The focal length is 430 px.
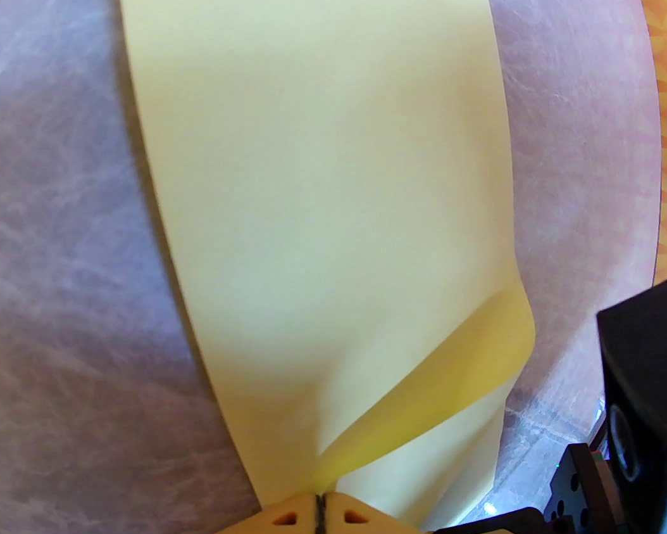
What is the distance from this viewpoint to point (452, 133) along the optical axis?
92 millimetres

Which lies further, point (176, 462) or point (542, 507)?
point (542, 507)

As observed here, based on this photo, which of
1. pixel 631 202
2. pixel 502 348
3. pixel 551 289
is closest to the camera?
pixel 502 348

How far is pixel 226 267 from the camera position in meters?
0.064

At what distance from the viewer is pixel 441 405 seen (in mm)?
113

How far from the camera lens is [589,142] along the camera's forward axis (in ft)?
0.521

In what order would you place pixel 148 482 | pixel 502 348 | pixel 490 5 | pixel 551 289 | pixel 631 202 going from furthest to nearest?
1. pixel 631 202
2. pixel 551 289
3. pixel 502 348
4. pixel 490 5
5. pixel 148 482

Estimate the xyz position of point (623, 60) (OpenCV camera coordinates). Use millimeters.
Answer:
(196, -141, 202)

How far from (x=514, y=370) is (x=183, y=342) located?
0.124 m

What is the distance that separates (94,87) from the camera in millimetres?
46

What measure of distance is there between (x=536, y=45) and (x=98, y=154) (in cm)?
13.5

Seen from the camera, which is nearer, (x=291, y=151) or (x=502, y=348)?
(x=291, y=151)

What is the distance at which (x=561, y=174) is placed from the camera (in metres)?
0.140

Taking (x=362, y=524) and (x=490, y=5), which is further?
(x=490, y=5)

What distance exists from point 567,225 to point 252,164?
139mm

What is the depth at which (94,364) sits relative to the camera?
0.175ft

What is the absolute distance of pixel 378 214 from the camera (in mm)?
82

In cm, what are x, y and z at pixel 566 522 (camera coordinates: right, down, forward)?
(7.6, 7.8, 9.9)

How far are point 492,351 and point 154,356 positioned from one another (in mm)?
103

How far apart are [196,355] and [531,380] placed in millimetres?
147

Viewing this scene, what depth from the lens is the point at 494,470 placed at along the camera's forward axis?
0.531ft

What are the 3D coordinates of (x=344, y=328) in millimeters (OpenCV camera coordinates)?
(2, 12, 83)
